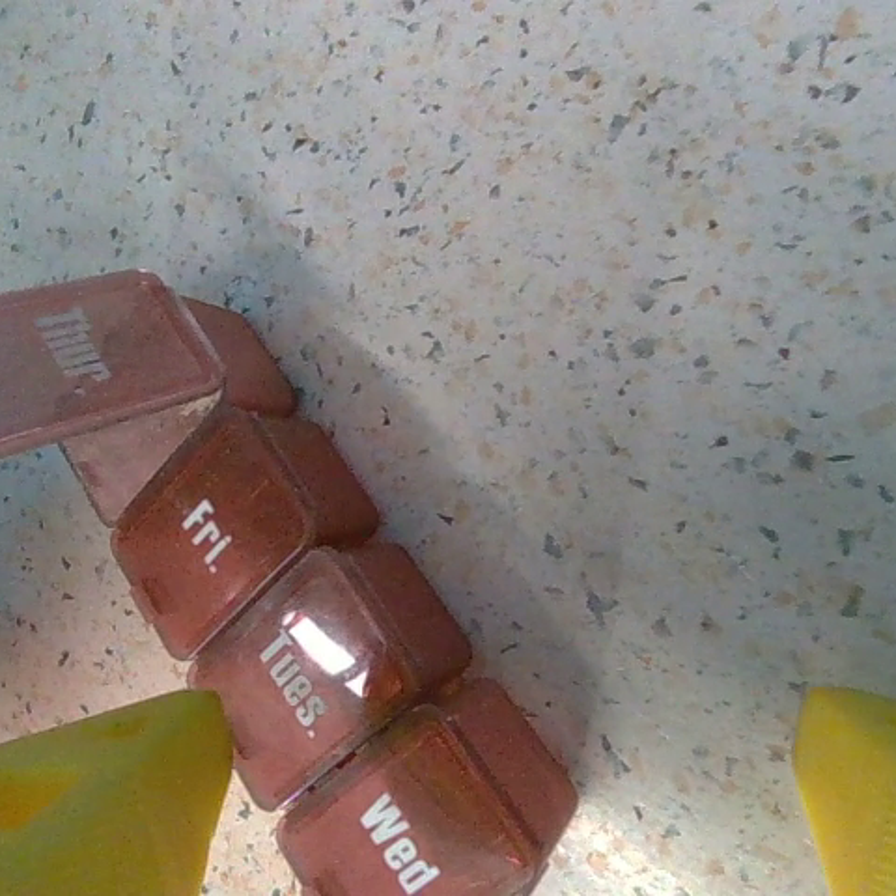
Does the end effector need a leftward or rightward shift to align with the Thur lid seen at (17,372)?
Left.
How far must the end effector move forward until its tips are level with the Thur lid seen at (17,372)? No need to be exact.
Approximately 3 centimetres.
